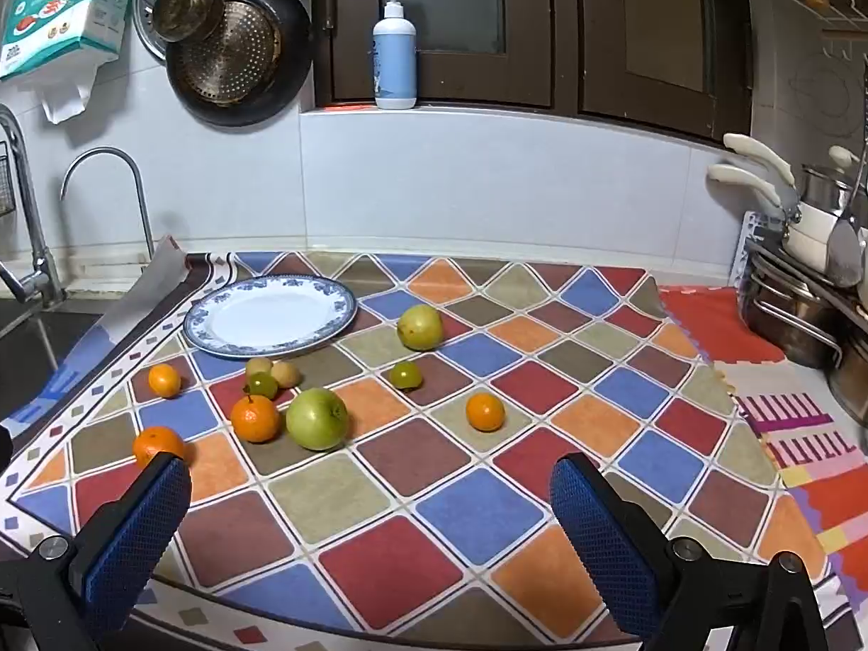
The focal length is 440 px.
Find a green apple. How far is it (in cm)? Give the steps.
Location: (319, 414)
Edge pixels: (285, 419), (348, 419)
Size in the image = 348 − 285 = 63 px
True size ≈ 4.9 cm
Distance = focal length × true size / size in the image = 440 × 4.9 / 63 = 34.2 cm
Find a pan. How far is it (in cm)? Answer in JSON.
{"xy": [240, 75], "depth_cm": 50.0}
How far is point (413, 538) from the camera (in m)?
0.27
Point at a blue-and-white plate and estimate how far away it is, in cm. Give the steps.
Location: (271, 314)
Edge pixels: (183, 330), (356, 302)
Size in the image = √((356 − 183)² + (330 − 302)²) = 175 px
True size ≈ 21.8 cm
Distance = focal length × true size / size in the image = 440 × 21.8 / 175 = 54.8 cm
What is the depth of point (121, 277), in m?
0.70
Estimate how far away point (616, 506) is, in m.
0.08
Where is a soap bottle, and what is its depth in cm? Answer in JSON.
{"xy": [393, 37], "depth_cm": 49.6}
